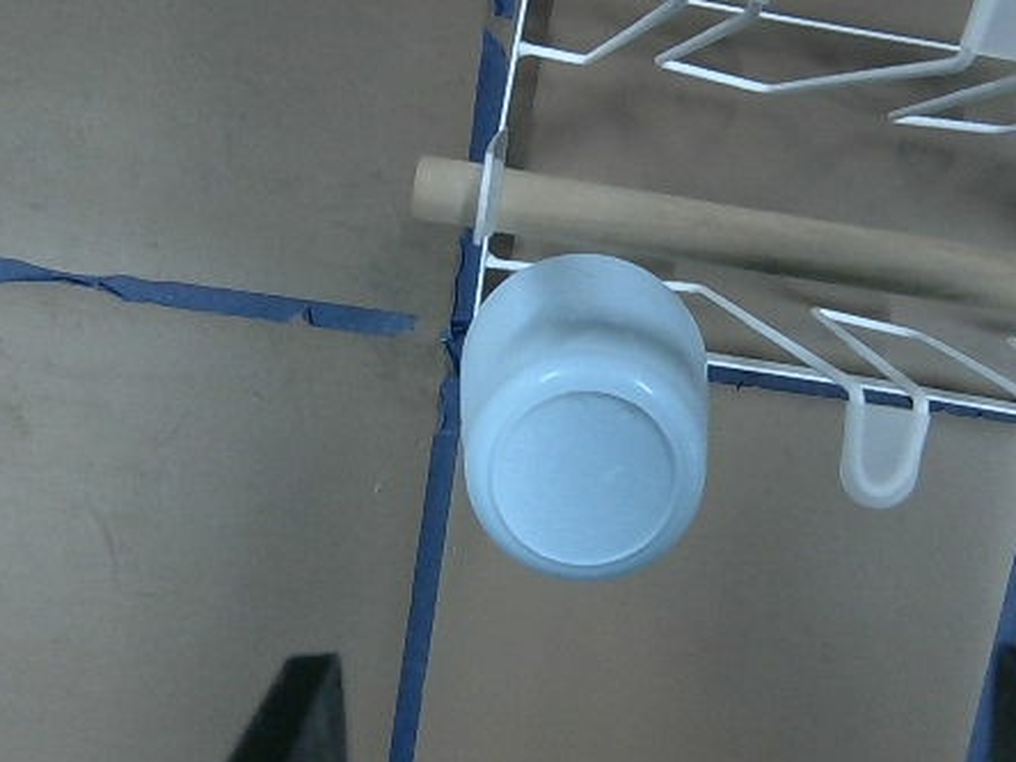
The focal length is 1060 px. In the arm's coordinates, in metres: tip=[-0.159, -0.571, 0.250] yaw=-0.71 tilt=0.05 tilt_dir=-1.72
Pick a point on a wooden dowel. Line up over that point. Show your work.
Wooden dowel: pixel (596, 216)
Where the gripper would land: (627, 494)
Error right in the picture: about -0.007 m
Error up in the picture: about 0.065 m
Picture right, in the arm's axes = (cos(yaw), sin(yaw)) = (cos(-0.71), sin(-0.71)) = (0.758, -0.652)
Picture up, in the arm's axes = (-sin(yaw), cos(yaw)) = (0.652, 0.758)
Move = error right * picture right + error up * picture up = -0.007 * (0.758, -0.652) + 0.065 * (0.652, 0.758) = (0.037, 0.054) m
Target = tip + move = (-0.159, -0.571) + (0.037, 0.054) = (-0.122, -0.517) m
Distance to move = sqrt(0.037^2 + 0.054^2) = 0.065 m
Already lined up (within 0.02 m)? 0.065 >= 0.02, so no
